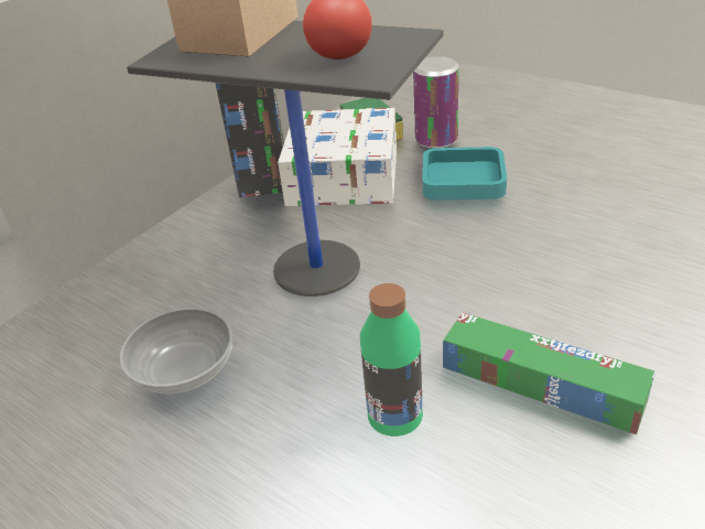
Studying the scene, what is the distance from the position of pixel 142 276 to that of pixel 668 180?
70.4 centimetres

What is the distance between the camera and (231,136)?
0.951 meters

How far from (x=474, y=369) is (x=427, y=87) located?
0.483 meters

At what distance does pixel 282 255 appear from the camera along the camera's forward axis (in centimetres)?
87.8

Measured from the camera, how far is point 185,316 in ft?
2.527

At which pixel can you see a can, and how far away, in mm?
[436,101], 1027 mm

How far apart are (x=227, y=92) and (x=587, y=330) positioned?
530mm

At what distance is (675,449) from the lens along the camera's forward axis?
0.616 metres

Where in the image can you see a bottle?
[391,363]

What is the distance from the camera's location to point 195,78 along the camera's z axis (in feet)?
2.180

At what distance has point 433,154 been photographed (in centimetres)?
103.0

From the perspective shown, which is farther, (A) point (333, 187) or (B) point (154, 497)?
(A) point (333, 187)

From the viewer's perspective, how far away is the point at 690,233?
0.859 meters

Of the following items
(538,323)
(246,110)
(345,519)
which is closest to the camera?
(345,519)

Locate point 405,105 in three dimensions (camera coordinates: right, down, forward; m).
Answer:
(0.091, -0.272, 1.207)

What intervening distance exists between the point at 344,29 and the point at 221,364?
339 mm

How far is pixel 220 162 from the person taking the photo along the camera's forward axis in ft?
9.158

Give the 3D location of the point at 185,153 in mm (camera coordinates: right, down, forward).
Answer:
(-678, -450, 2875)

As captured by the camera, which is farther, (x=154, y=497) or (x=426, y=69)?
(x=426, y=69)

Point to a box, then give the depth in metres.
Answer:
(252, 137), 0.955 metres
